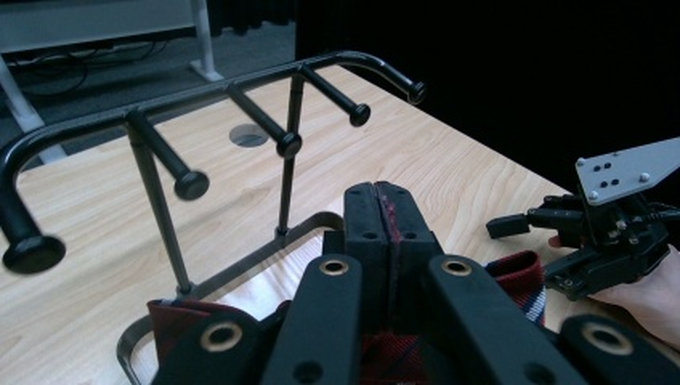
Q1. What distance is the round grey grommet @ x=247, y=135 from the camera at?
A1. It's about 442 mm away.

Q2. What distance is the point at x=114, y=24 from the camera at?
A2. It's about 1360 mm away.

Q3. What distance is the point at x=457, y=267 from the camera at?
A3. It's about 74 mm away.

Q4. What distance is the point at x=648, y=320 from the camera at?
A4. It's about 292 mm away.

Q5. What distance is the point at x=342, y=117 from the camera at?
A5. It's about 502 mm away.

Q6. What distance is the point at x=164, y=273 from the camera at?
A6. It's about 296 mm away.

